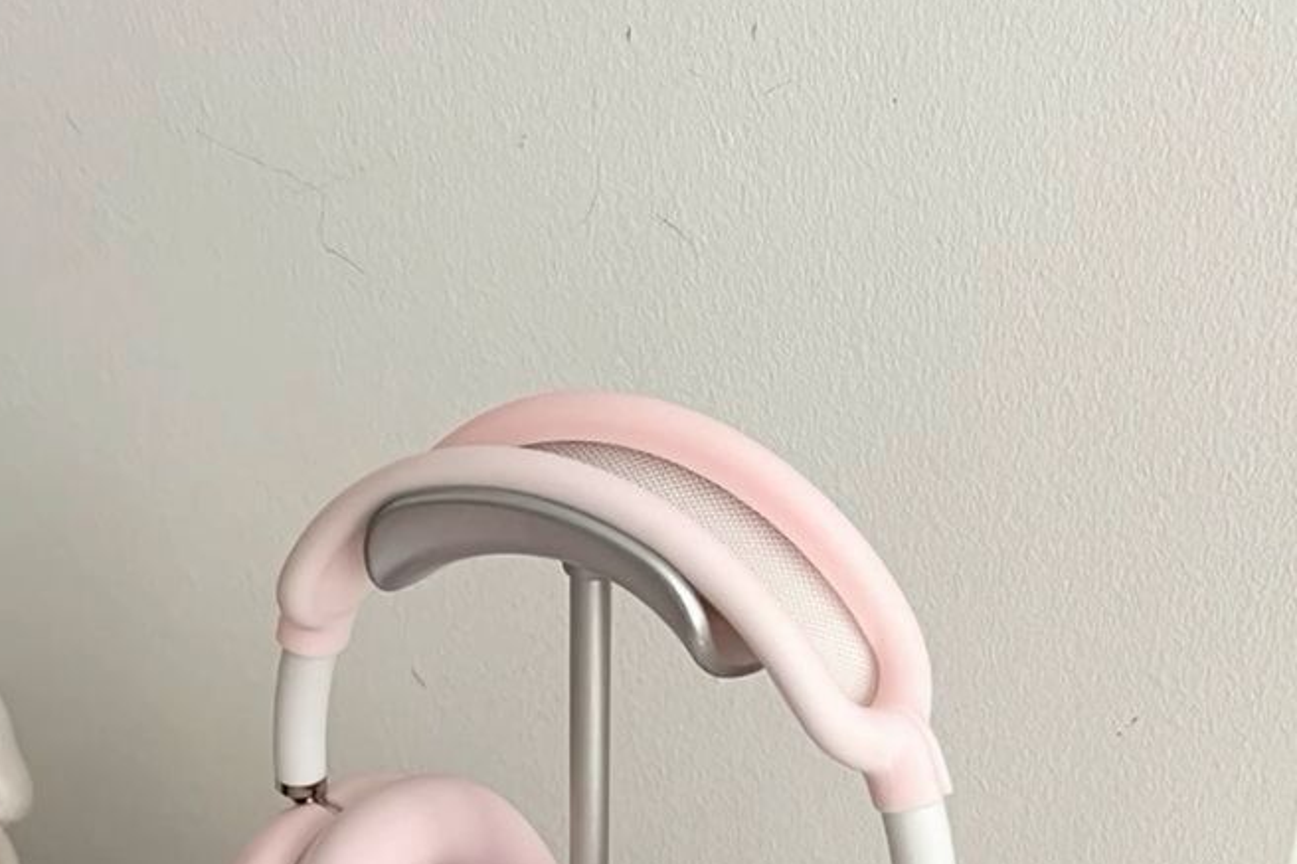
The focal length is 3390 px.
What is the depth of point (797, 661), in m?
0.655
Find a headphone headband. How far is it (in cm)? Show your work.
Pixel: (720, 586)
Edges: (341, 497), (940, 752)
Size in the image = sqrt((940 - 341)^2 + (752 - 497)^2) = 651 px
Real size: about 13.0 cm
Depth = focal length * real size / size in the image = 3390 * 13.0 / 651 = 67.7 cm
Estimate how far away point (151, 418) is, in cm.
95.6
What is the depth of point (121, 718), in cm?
102.0
